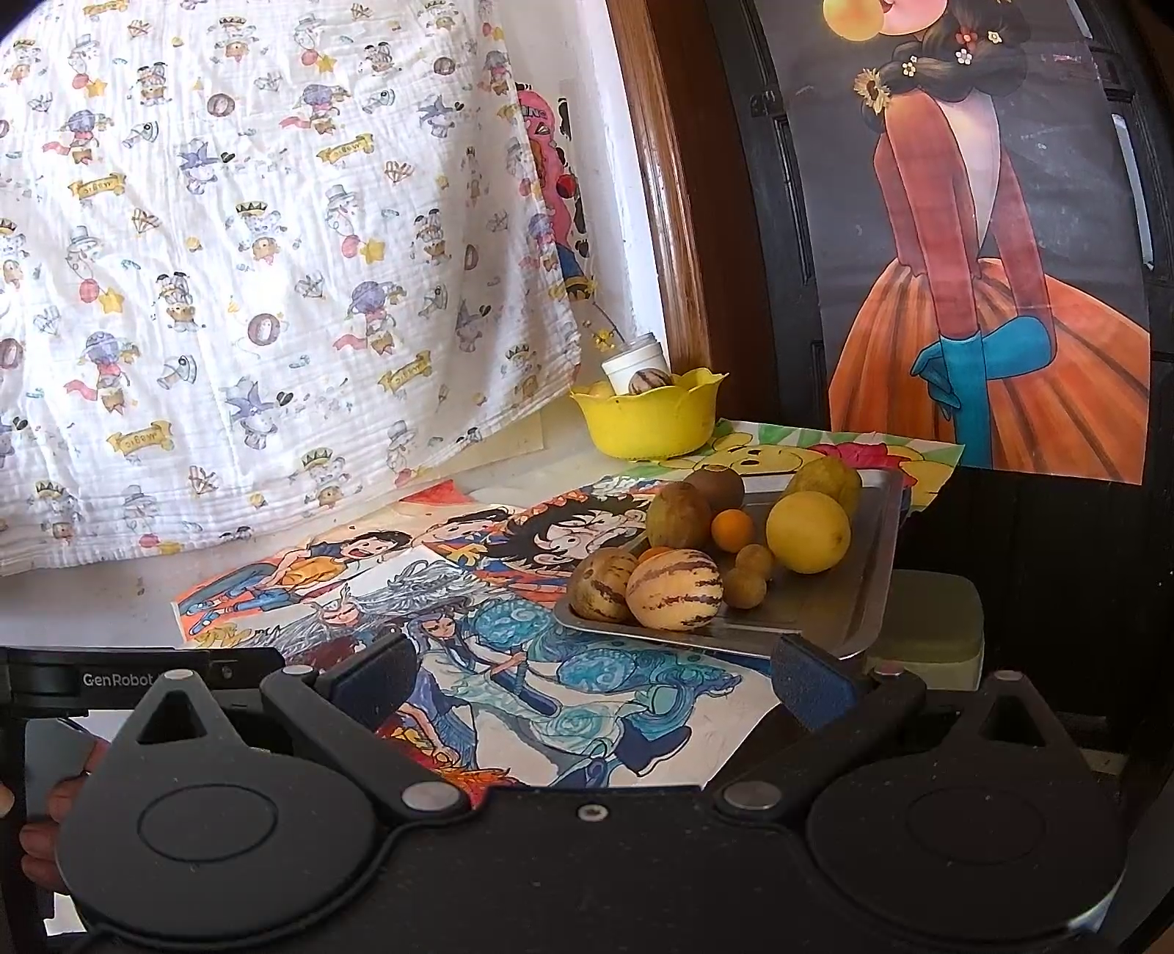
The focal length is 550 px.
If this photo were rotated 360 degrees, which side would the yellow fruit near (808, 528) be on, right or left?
Right.
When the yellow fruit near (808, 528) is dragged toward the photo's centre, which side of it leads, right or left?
Left.
